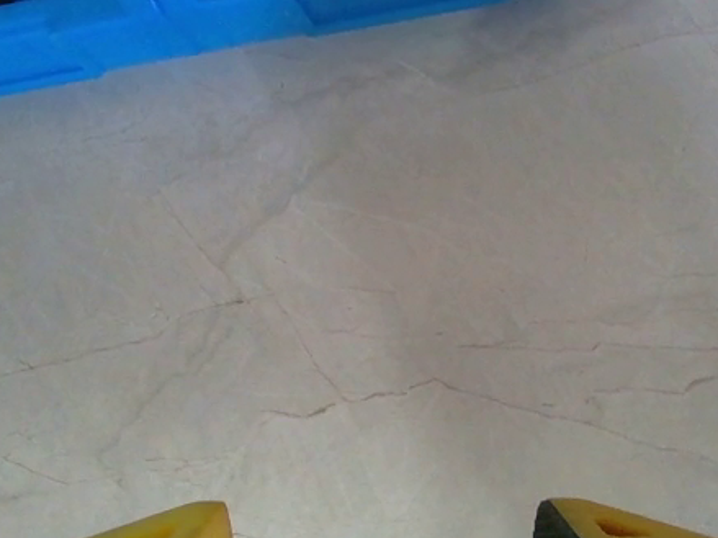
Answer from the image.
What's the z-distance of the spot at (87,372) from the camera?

26.7 cm

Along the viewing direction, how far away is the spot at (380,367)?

24.7 cm

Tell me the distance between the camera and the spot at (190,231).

26.5 cm

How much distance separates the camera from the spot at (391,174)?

25.3 cm

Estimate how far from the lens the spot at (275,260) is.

25.8 cm

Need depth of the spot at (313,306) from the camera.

25.3 cm

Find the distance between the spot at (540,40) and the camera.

24.7 cm

